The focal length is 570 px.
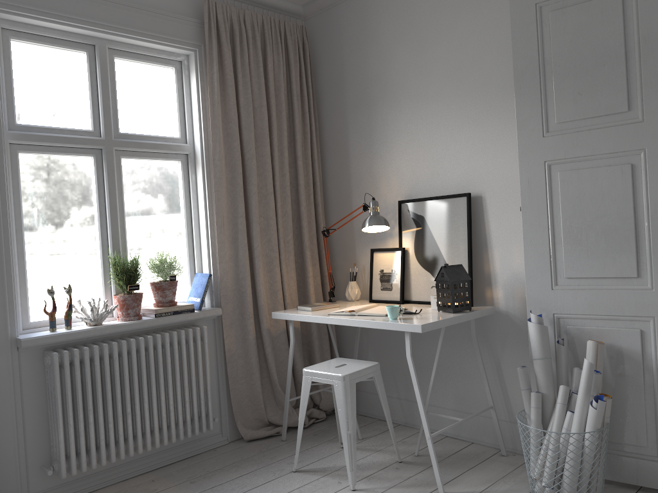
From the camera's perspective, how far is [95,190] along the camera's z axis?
3055 mm

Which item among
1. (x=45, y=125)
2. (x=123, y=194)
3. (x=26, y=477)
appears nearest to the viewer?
(x=26, y=477)

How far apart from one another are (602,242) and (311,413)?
2081 mm

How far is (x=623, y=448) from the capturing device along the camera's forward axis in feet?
8.31

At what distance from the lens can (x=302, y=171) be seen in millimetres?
3731

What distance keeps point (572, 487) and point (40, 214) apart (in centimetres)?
277

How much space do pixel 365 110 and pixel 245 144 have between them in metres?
0.80

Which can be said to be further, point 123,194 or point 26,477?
point 123,194

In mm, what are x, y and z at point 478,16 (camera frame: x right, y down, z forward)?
(795, -1215, 3031)

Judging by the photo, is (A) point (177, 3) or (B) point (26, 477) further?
(A) point (177, 3)

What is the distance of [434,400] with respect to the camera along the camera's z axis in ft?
11.1

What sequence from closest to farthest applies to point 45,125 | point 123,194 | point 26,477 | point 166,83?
1. point 26,477
2. point 45,125
3. point 123,194
4. point 166,83

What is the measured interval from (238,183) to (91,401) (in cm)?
144

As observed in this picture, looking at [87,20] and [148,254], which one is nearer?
[87,20]

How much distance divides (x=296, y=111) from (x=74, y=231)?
1.57 m

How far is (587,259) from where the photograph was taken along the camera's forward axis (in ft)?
8.46

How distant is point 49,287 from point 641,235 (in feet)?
9.22

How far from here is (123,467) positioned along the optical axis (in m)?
3.00

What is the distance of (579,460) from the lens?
7.56 ft

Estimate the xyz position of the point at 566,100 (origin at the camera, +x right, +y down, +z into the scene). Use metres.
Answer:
(1.08, -0.66, 2.60)

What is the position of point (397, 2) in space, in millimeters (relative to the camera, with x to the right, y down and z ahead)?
(410, -1452, 3411)

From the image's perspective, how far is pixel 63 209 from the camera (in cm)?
295

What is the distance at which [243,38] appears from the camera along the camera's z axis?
3.50 m
